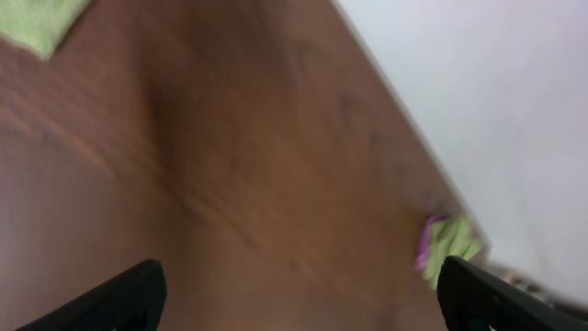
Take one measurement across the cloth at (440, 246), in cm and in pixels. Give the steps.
Actual size ≈ 15.3 cm
Opposite edges: (416, 267), (470, 222)
Size in pixels = sqrt((470 - 416)^2 + (267 - 222)^2) = 70 px
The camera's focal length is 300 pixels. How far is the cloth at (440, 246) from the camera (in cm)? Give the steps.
Depth = focal length * actual size / size in pixels = 300 * 15.3 / 70 = 65.6 cm
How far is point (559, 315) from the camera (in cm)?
5.9
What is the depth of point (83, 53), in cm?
24.4
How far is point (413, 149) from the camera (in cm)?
61.8
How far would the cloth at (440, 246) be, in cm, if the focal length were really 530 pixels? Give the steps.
Depth = focal length * actual size / size in pixels = 530 * 15.3 / 70 = 115.8 cm
